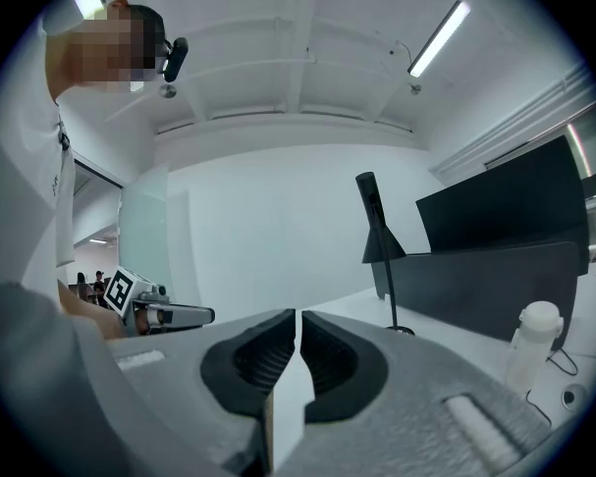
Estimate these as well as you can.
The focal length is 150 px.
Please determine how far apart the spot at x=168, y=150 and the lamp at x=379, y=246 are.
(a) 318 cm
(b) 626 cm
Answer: (a)
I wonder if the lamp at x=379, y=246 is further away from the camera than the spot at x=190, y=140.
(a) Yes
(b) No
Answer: (b)
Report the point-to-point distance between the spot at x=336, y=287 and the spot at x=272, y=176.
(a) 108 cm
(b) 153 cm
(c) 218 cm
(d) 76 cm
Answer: (b)
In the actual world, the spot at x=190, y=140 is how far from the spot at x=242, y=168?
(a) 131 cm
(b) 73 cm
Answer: (a)
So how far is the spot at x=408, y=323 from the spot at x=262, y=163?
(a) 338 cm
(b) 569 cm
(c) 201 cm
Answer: (c)
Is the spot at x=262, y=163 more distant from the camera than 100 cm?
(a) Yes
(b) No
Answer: (a)
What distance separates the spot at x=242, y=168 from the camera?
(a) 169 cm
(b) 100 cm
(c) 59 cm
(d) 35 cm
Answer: (a)
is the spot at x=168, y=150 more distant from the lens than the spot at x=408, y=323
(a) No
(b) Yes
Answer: (b)
